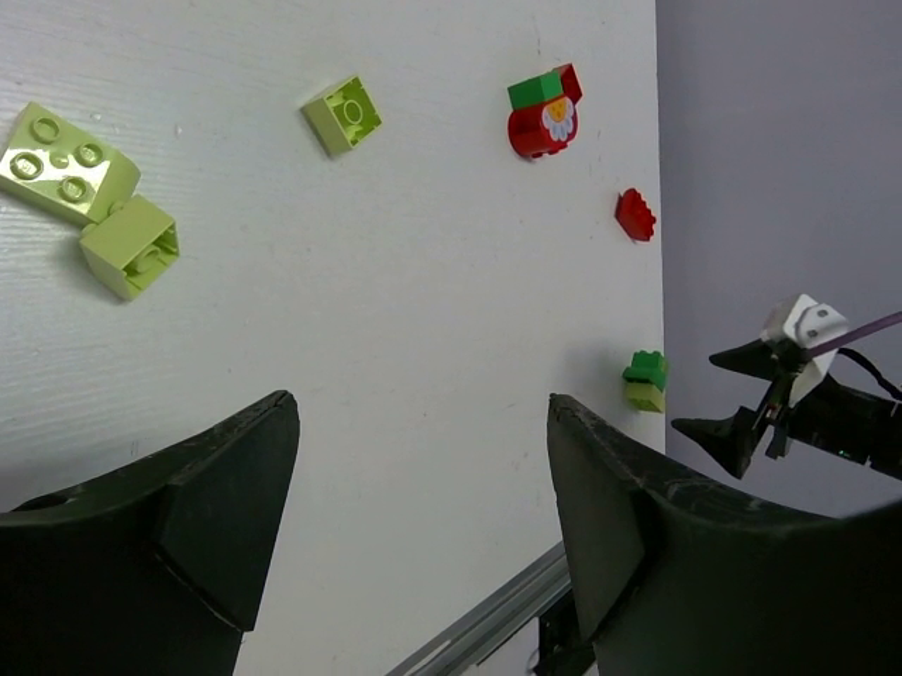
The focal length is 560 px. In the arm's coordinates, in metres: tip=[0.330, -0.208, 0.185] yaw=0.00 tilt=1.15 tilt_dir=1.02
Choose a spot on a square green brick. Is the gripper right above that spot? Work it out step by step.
Square green brick: at (58, 168)
Where the gripper would land: (156, 379)
Offset right in the picture ~ -0.047 m
Offset up in the picture ~ 0.084 m
Picture right, in the arm's axes = (cos(yaw), sin(yaw)) = (cos(0.00), sin(0.00)) = (1.000, 0.000)
Picture up, in the arm's axes = (-sin(yaw), cos(yaw)) = (0.000, 1.000)
Move = offset right * picture right + offset up * picture up = -0.047 * (1.000, 0.000) + 0.084 * (0.000, 1.000) = (-0.047, 0.084) m
New position = tip + move = (0.330, -0.208) + (-0.047, 0.084) = (0.283, -0.124) m
Length of the move = sqrt((-0.047)**2 + 0.084**2) = 0.096 m
Lined up (within 0.02 m)? 0.096 >= 0.02, so no
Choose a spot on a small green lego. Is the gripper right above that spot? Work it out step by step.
Small green lego: at (343, 116)
Where the gripper would land: (156, 379)
Offset right in the picture ~ 0.089 m
Offset up in the picture ~ 0.145 m
Picture right, in the arm's axes = (cos(yaw), sin(yaw)) = (cos(0.00), sin(0.00)) = (1.000, 0.000)
Picture up, in the arm's axes = (-sin(yaw), cos(yaw)) = (0.000, 1.000)
Move = offset right * picture right + offset up * picture up = 0.089 * (1.000, 0.000) + 0.145 * (0.000, 1.000) = (0.089, 0.145) m
New position = tip + move = (0.330, -0.208) + (0.089, 0.145) = (0.419, -0.063) m
Length of the move = sqrt(0.089**2 + 0.145**2) = 0.170 m
Lined up (within 0.02 m)? 0.170 >= 0.02, so no
